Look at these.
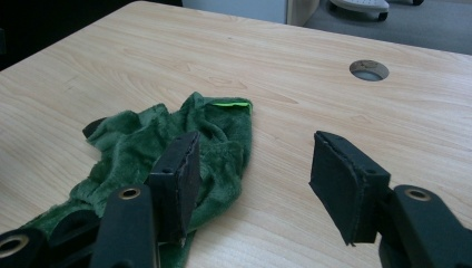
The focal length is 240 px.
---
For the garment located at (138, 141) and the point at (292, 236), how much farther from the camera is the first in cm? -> 5 centimetres
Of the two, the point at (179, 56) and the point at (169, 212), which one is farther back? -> the point at (179, 56)
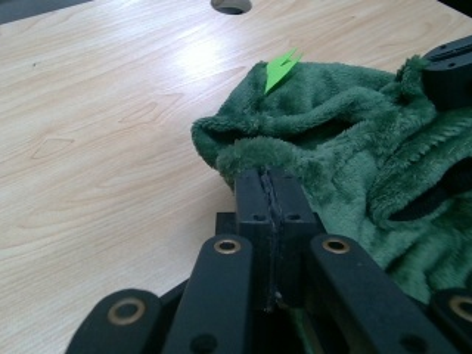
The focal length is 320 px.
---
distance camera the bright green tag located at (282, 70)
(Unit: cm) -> 18 centimetres
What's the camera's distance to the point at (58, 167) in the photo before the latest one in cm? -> 27 centimetres
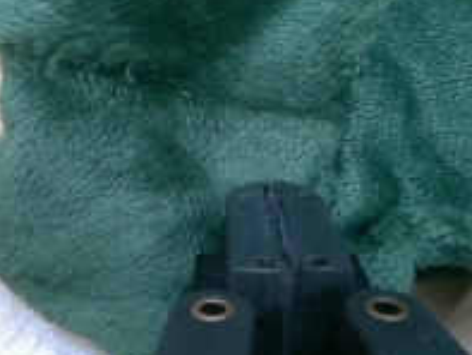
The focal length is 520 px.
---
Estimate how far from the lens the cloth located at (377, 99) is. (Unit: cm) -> 11 centimetres
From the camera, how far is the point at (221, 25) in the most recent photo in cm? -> 12 centimetres
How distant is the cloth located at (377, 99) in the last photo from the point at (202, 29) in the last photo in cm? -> 4 centimetres
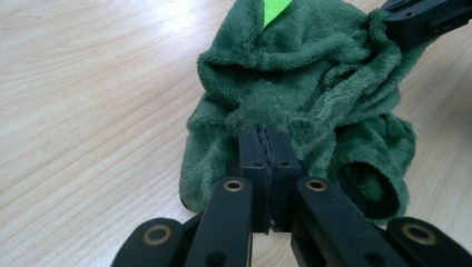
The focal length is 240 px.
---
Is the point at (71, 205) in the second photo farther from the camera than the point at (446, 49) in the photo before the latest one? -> yep
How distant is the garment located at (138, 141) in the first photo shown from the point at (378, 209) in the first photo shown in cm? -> 22 centimetres
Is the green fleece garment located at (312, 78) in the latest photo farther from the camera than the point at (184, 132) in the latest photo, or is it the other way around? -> the point at (184, 132) in the latest photo
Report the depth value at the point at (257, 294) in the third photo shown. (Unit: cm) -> 8 centimetres
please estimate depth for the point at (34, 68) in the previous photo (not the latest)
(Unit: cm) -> 9 centimetres
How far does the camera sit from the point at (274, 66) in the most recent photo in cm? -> 13 centimetres
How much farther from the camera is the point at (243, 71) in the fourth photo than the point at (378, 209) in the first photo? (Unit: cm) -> 7 centimetres
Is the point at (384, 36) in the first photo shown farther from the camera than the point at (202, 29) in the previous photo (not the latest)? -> yep
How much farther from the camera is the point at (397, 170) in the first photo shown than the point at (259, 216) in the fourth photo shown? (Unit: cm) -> 15 centimetres
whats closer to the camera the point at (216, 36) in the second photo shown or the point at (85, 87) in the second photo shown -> the point at (85, 87) in the second photo shown
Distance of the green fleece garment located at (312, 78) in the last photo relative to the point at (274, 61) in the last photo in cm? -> 3 centimetres
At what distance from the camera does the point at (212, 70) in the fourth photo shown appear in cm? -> 13 centimetres
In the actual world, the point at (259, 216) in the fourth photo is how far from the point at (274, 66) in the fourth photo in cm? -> 8 centimetres
